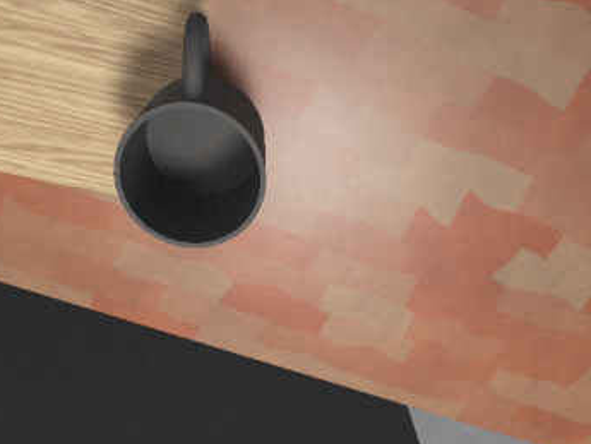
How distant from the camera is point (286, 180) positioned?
36.8 cm

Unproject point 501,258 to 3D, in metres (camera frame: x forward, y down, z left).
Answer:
(0.401, 0.028, -0.153)

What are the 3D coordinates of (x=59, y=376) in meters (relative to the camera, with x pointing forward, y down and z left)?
(0.650, 0.194, 0.295)

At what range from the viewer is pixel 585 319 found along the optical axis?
428 millimetres

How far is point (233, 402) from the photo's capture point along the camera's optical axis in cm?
73.5

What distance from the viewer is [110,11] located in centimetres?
32.2

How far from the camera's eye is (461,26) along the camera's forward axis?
0.34 meters

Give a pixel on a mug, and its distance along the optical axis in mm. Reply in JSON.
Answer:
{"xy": [194, 155], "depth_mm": 353}

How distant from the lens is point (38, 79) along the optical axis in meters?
0.33

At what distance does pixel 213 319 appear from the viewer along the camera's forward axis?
1.340 ft

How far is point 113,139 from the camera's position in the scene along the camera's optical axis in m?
0.35
